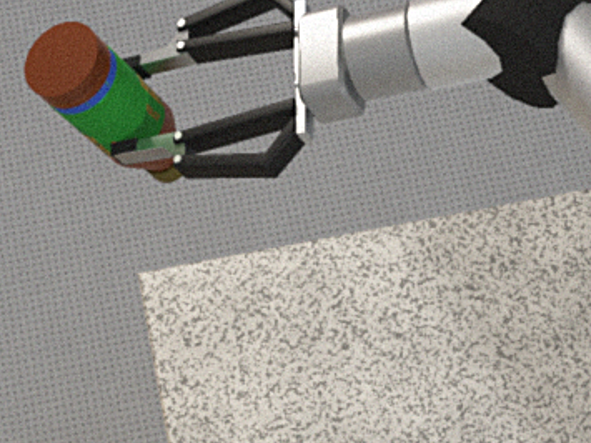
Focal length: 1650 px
Find the distance between the bottle seen at (99,92) and the camera.
(A) 92.0 centimetres
(B) 47.6 centimetres
(A) 92.0 centimetres
Which is closest to the camera between the spot at pixel (122,417) and the spot at pixel (430,9)?
(A) the spot at pixel (430,9)
(B) the spot at pixel (122,417)
(A) the spot at pixel (430,9)
Identify whichever of the spot at pixel (397,392) and the spot at pixel (307,19) lies farther from the camera.
(A) the spot at pixel (397,392)
(B) the spot at pixel (307,19)
(A) the spot at pixel (397,392)
From this vantage point, how far off is the spot at pixel (142,144)?
(A) 58.2 centimetres
(B) 95.1 centimetres
(B) 95.1 centimetres
